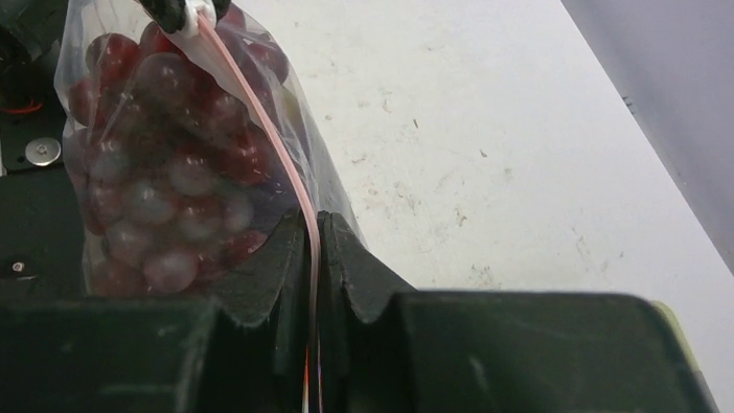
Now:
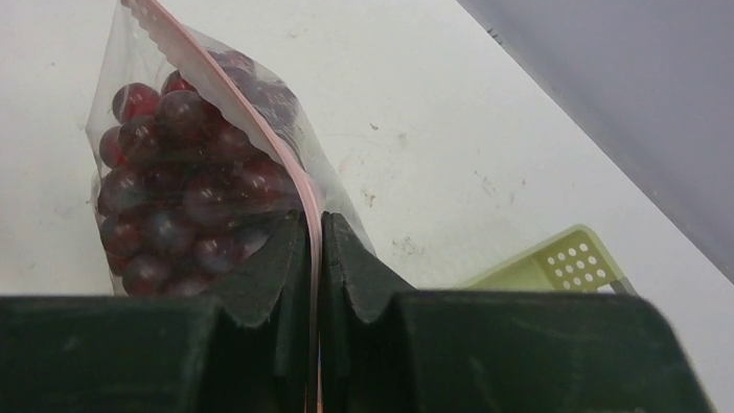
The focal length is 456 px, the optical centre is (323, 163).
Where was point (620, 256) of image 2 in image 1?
[711, 367]
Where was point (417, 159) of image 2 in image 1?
[517, 197]
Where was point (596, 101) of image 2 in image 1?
[725, 200]
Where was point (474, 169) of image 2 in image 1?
[572, 225]
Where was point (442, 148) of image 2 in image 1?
[545, 195]
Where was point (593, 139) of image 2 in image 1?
[710, 237]
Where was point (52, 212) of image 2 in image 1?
hidden
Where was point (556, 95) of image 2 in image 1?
[680, 181]
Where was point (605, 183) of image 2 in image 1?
[713, 286]
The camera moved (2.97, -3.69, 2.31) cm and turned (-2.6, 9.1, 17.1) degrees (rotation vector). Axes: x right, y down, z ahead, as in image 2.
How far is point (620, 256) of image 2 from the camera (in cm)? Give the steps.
Match in image 1: (711, 367)
Lens distortion: small
Without the rotation = (711, 367) rotated by (2.6, -9.1, -17.1) degrees = (630, 224)
Parallax in y = 224 - 256 = -32 px
Pixels from centre = 224 - 163 = 61 px
Depth = (focal length × move down - pixels from centre × move ahead) / parallax = (456 × (-3.69) - 61 × 2.31) / (-32) = (-1682.64 - 140.91) / (-32) = -1823.55 / (-32) = 57.0 cm
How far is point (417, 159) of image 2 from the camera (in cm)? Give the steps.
Match in image 1: (517, 197)
Lens distortion: small
Without the rotation = (517, 197) rotated by (2.6, -9.1, -17.1) degrees = (436, 130)
Parallax in y = 130 - 159 = -29 px
Pixels from centre = 130 - 163 = -33 px
Depth = (focal length × move down - pixels from centre × move ahead) / parallax = (456 × (-3.69) - (-33) × 2.31) / (-29) = (-1682.64 - (-76.23)) / (-29) = -1606.41 / (-29) = 55.4 cm
